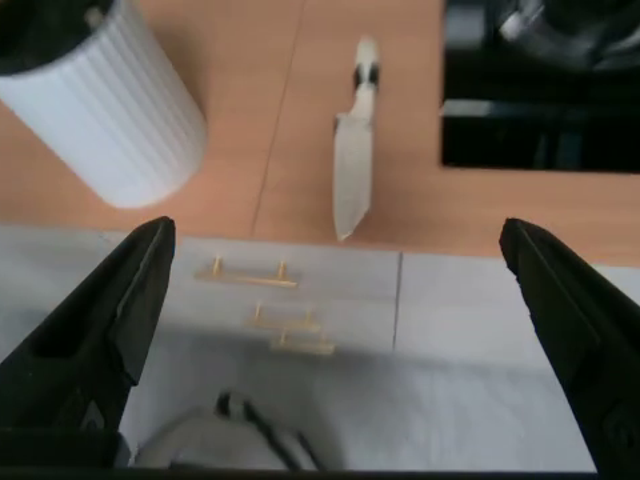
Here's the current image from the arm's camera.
The surface at <296, 82> vs the surface at <128, 155>: is the first one nearer the camera? -> no
Compute the depth of the surface at <500, 272> in camera coordinates. -> Roughly 483 millimeters.
Using depth, how far is the surface at <295, 96> from the surface at <86, 246>? -> I'd say 356 millimeters.
